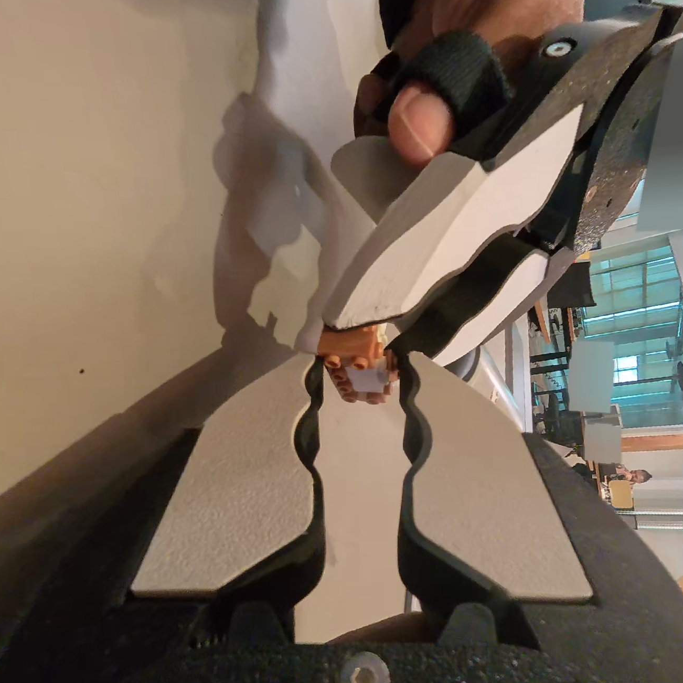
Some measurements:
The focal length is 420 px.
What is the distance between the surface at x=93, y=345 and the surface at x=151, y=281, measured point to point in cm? 2.7
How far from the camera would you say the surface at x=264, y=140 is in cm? 18.8
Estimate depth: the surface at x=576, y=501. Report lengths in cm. 7.3
